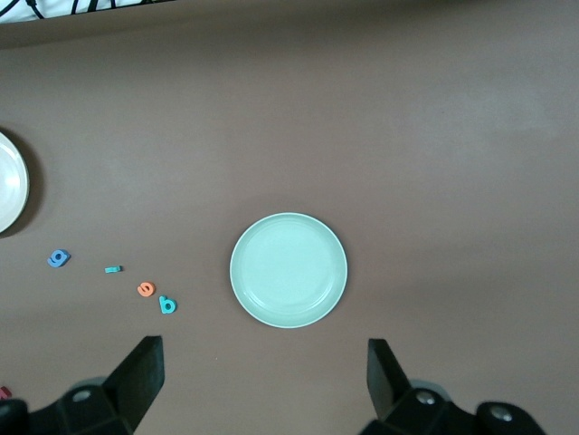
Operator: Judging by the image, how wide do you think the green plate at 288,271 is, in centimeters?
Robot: approximately 19.9 centimeters
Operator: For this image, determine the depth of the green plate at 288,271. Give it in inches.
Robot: approximately 24.2 inches
